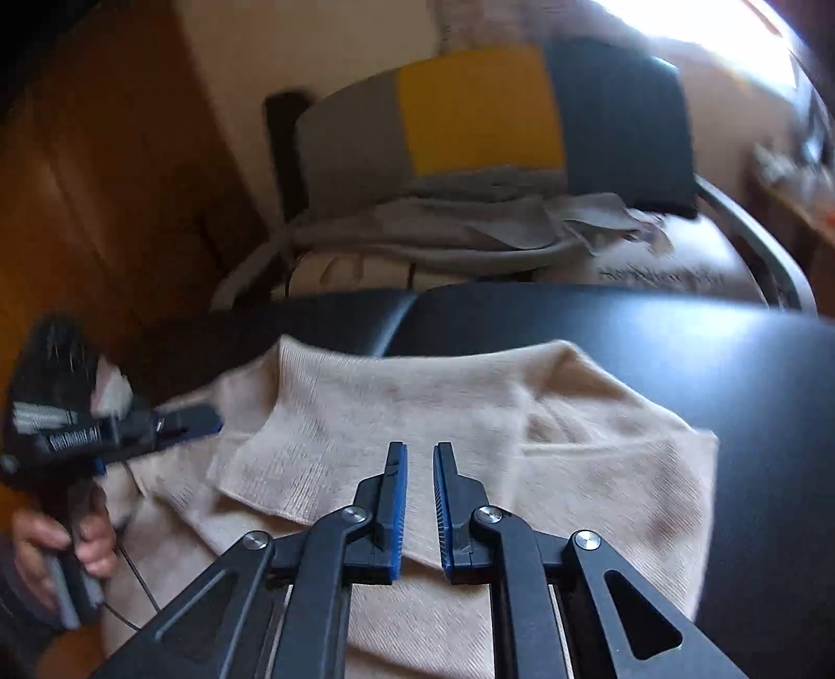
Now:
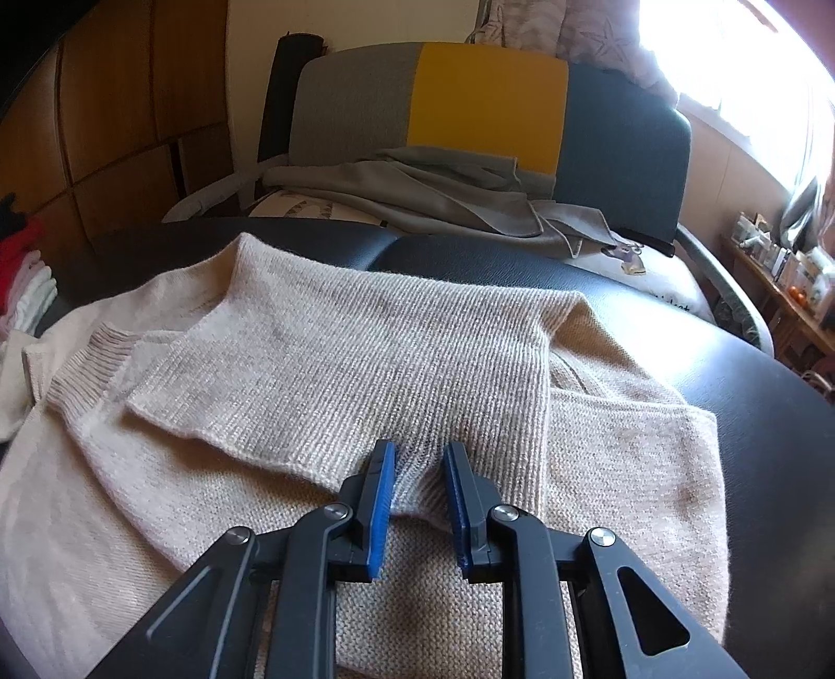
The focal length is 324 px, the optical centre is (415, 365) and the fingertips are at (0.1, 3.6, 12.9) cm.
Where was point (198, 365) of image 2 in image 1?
[268, 459]
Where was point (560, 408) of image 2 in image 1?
[535, 463]
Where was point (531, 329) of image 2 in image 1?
[511, 392]
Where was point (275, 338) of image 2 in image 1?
[319, 433]
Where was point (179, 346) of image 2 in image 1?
[252, 445]
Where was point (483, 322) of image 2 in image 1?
[469, 394]
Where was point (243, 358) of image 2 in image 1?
[300, 451]
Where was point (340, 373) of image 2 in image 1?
[363, 457]
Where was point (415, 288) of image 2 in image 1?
[416, 370]
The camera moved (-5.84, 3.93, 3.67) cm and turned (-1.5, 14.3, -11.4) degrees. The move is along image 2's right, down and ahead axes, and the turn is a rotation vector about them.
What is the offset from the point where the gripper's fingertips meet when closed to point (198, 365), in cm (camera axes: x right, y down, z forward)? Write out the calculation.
Same point in image 1: (268, 459)
Lens distortion: too large to triangulate
Depth by eye ≈ 14.4 cm
Right of the camera ≈ -11.6 cm
Down from the camera ≈ 0.0 cm
From the fingertips = (right, down, depth) − fingertips = (-11.6, 0.0, 14.4) − (0.1, 3.6, 12.9) = (-11.7, -3.6, 1.5) cm
Is that point where the fingertips would close? no
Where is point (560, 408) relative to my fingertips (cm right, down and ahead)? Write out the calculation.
Same point in image 1: (535, 463)
Lens distortion: small
With the camera's turn undone = (535, 463) rotated by (1.5, -14.3, 11.4) degrees = (430, 462)
Disparity in x = 430 − 560 = -130 px
Pixels from centre = 430 − 415 = 15 px
Depth = (focal length × move right − pixels from centre × move ahead) / disparity = (324 × (-5.84) − 15 × 3.67) / (-130) = (-1892.16 − 55.05) / (-130) = -1947.21 / (-130) = 15.0 cm
Right of the camera ≈ 7.2 cm
Down from the camera ≈ 2.1 cm
From the fingertips = (right, down, depth) − fingertips = (7.2, 2.1, 15.0) − (0.1, 3.6, 12.9) = (7.1, -1.5, 2.1) cm
Is that point where the fingertips would close? no
